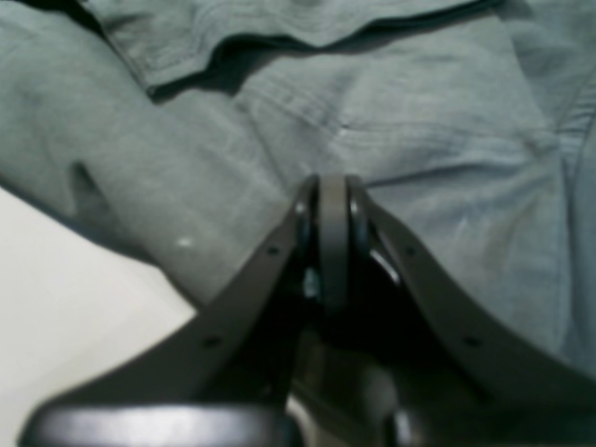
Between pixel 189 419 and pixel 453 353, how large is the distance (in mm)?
39

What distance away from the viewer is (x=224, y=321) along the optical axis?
6.4 cm

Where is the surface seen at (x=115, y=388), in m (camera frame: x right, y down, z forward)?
(-0.026, 0.023, 0.051)

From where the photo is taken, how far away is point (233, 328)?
0.062 m

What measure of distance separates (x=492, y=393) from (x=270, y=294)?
4.3 centimetres

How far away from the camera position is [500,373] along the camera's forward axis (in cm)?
4.8

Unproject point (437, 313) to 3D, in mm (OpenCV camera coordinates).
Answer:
(26, 17, 61)

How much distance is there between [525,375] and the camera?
4.7 cm

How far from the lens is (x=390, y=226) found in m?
0.088

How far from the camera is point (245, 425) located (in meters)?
0.039

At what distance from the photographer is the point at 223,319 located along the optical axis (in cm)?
6.5

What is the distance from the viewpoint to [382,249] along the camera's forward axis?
84 millimetres

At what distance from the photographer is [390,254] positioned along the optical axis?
0.262 feet

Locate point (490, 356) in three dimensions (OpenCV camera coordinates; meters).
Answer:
(0.031, 0.021, 0.051)
